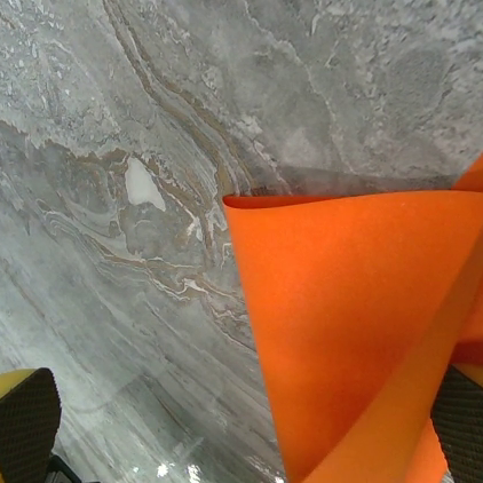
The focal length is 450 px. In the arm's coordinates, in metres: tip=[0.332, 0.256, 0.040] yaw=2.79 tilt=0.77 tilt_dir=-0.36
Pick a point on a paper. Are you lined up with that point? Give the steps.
Paper: at (355, 309)
Spot straight below the gripper: (305, 340)
Offset right in the picture: about 0.010 m
Offset up in the picture: about 0.012 m
Picture right, in the arm's axes = (cos(yaw), sin(yaw)) = (cos(2.79), sin(2.79)) = (-0.939, 0.344)
Picture up, in the arm's axes = (-sin(yaw), cos(yaw)) = (-0.344, -0.939)
Move = offset right * picture right + offset up * picture up = 0.010 * (-0.939, 0.344) + 0.012 * (-0.344, -0.939) = (-0.014, -0.008) m
Goal = tip + move = (0.332, 0.256) + (-0.014, -0.008) = (0.318, 0.248) m
Length of the move = sqrt((-0.014)^2 + (-0.008)^2) = 0.016 m
Lined up (within 0.02 m)? 0.016 < 0.02, so yes
